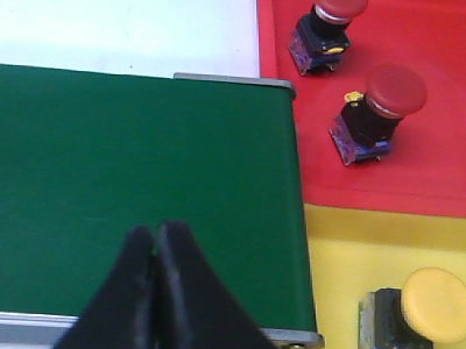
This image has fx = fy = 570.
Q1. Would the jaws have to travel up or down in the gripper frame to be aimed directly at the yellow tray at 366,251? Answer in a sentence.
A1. For pointing at the yellow tray at 366,251, the required vertical shift in gripper coordinates is down.

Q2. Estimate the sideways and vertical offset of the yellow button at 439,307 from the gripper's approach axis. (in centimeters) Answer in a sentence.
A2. To center the yellow button at 439,307 on the tool axis, the gripper moves 13.8 cm right and 12.1 cm down.

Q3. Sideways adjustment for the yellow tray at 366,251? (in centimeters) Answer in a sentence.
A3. The horizontal offset in the image from the tool tip to the yellow tray at 366,251 is 13.4 cm right.

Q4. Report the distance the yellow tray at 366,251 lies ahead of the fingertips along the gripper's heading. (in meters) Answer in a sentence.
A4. For the fingertips to be even with the yellow tray at 366,251, the arm must advance 0.226 m.

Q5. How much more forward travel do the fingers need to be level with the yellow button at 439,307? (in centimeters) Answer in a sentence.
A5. Projected onto the approach axis, the distance from the fingertips to the yellow button at 439,307 comes to 13.9 cm.

